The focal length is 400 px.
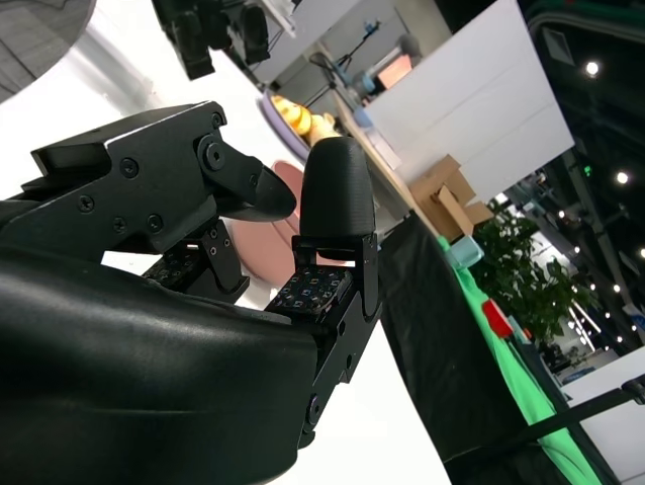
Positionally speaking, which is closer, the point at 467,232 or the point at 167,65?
the point at 167,65

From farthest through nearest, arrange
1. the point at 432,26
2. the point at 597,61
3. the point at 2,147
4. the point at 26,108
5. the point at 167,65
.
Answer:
1. the point at 432,26
2. the point at 597,61
3. the point at 167,65
4. the point at 26,108
5. the point at 2,147

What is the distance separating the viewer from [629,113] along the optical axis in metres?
3.677

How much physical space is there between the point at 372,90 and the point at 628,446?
6.776 ft

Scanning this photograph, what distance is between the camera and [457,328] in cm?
93.9

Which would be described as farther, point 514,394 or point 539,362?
point 539,362

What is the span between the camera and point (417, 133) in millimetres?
2246

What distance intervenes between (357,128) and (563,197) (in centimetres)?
368.3

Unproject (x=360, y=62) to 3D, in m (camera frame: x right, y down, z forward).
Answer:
(0.332, -1.578, 3.489)

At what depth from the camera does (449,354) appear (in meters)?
0.912

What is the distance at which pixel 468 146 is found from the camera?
2.322m

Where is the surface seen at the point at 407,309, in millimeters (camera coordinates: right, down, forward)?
(226, 177, 1053)

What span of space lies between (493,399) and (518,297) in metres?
3.173

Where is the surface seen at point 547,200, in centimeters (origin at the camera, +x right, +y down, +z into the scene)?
(259.5, -47.9, 455.1)

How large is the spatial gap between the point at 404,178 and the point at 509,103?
70.0cm

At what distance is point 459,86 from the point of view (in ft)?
7.012

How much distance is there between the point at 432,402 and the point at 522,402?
0.185m

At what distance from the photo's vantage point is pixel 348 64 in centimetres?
347.5

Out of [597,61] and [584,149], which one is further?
[584,149]

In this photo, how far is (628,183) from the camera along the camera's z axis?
4222 millimetres

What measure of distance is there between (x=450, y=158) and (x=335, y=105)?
783 mm

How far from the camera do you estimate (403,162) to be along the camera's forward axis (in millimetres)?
2329

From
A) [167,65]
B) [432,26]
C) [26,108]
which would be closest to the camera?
[26,108]
